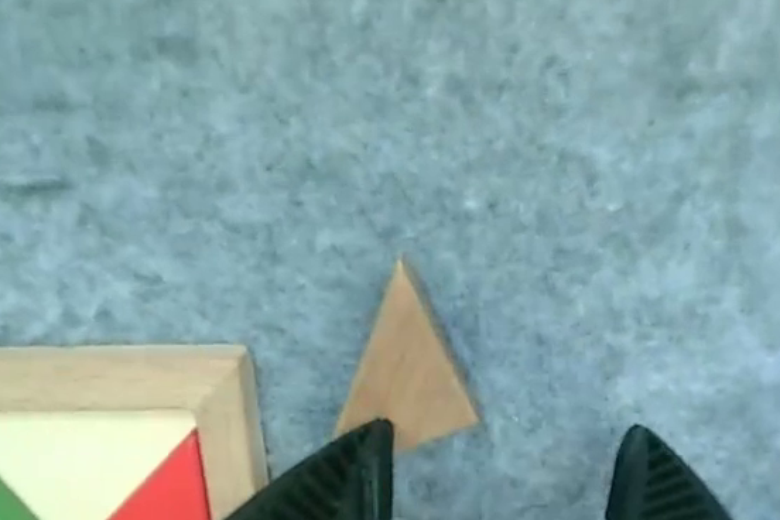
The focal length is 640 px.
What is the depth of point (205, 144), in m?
0.112
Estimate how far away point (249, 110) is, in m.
0.110
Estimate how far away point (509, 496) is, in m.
0.132
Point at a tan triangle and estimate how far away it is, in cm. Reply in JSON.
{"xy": [407, 370], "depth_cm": 12.4}
